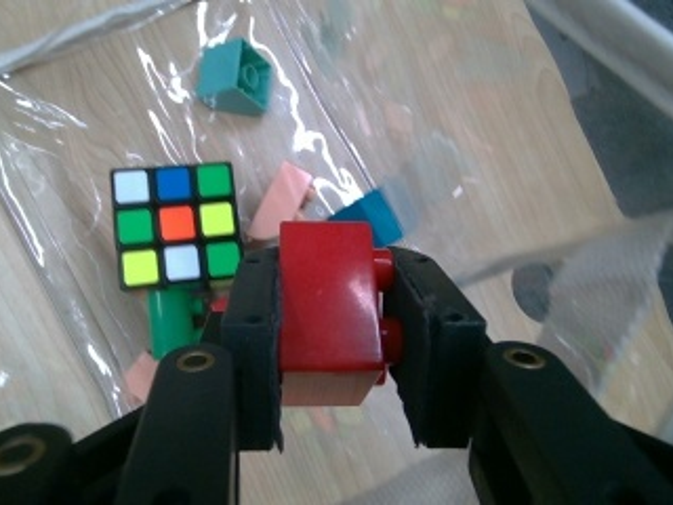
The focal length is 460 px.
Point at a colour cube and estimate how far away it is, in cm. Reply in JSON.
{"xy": [177, 230], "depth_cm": 20.6}
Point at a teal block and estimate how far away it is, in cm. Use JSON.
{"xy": [236, 70], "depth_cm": 25.2}
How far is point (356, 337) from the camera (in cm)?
8.7
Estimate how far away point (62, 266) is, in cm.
24.8
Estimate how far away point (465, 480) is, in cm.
27.4
